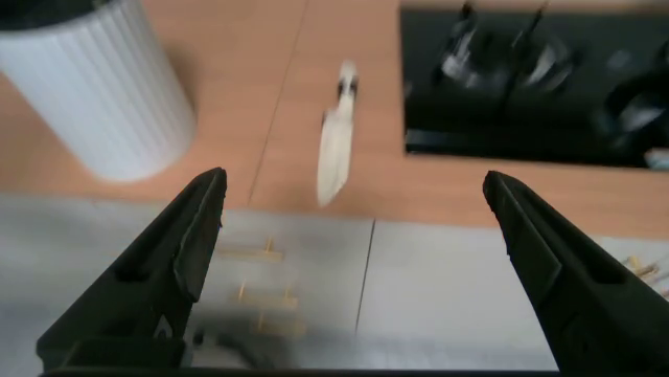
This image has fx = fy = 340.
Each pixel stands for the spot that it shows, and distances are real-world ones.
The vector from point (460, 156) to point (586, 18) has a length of 424 millimeters.
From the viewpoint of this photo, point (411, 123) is 488 millimeters away.
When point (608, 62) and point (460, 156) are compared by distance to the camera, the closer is point (460, 156).
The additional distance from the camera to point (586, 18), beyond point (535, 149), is 150 millimeters.
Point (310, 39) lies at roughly 595 millimeters from the camera.
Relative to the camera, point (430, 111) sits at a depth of 500 millimeters.
